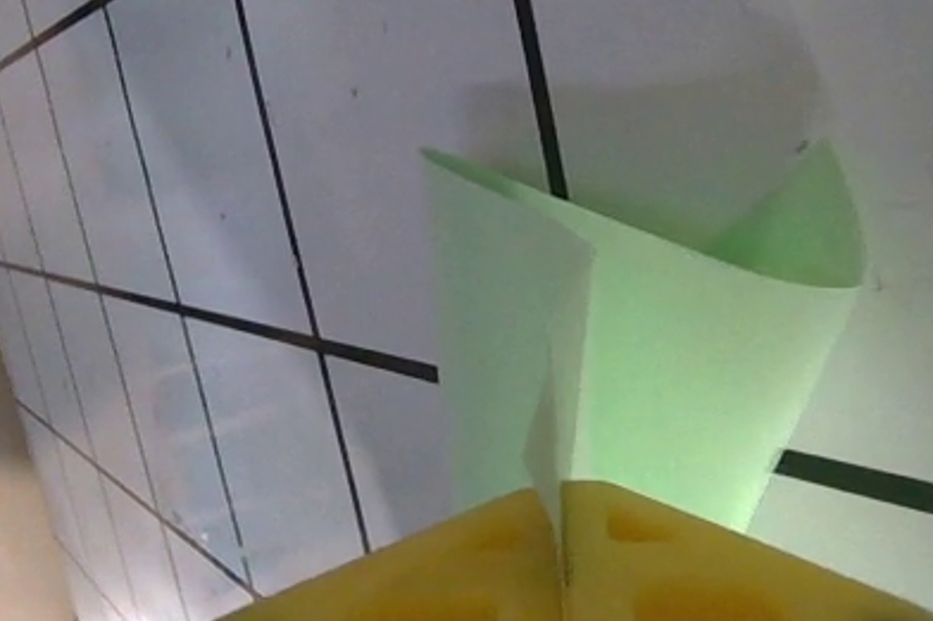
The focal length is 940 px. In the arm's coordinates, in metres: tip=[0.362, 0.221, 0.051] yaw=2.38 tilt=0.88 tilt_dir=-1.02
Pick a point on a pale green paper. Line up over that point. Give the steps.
Pale green paper: at (617, 355)
Where the gripper would land: (796, 407)
Gap right in the image ≈ -0.028 m
Gap up in the image ≈ -0.002 m
Image right, in the arm's axes = (cos(yaw), sin(yaw)) = (cos(2.38), sin(2.38)) = (-0.724, 0.690)
Image up, in the arm's axes = (-sin(yaw), cos(yaw)) = (-0.690, -0.724)
Move = gap right · image right + gap up · image up = -0.028 · (-0.724, 0.690) + (-0.002) · (-0.690, -0.724) = (0.022, -0.018) m
Goal = tip + move = (0.362, 0.221) + (0.022, -0.018) = (0.384, 0.203) m
Distance to move = √(0.022² + (-0.018)²) = 0.028 m
Lined up already (within 0.02 m)? 0.028 ≥ 0.02, so no
